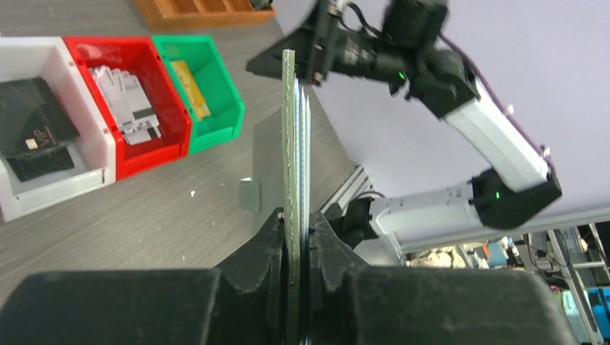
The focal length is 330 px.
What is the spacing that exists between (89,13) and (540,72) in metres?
0.865

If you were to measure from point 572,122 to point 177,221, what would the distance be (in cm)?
83.0

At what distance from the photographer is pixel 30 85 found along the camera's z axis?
39.4cm

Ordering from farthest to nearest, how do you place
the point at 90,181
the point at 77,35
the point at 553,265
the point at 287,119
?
the point at 553,265 → the point at 77,35 → the point at 90,181 → the point at 287,119

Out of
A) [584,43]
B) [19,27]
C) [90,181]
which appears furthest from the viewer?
[584,43]

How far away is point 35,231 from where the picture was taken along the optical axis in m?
0.380

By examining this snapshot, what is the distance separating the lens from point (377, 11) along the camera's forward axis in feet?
2.647

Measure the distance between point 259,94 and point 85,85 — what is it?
1.327 feet

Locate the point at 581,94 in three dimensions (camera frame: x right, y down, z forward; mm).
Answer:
(580, -163, 699)

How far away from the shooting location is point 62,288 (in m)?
0.033

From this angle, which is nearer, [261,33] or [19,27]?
[19,27]

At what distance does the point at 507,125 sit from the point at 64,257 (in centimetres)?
58.8

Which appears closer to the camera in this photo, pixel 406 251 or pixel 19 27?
pixel 19 27

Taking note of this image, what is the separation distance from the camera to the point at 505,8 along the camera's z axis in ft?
2.281

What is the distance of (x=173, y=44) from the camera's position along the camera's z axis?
0.526m

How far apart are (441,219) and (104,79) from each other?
596mm

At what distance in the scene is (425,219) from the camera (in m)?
0.629

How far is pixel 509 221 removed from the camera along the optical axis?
53.5 cm

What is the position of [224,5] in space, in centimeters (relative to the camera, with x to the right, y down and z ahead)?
(-17.0, -35.0, 69.5)

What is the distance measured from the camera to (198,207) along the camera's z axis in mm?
552

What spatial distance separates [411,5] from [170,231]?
1.459 ft

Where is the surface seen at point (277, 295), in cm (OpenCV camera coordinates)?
(-0.7, 3.2, 8.8)

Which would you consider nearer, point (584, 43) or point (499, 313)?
point (499, 313)
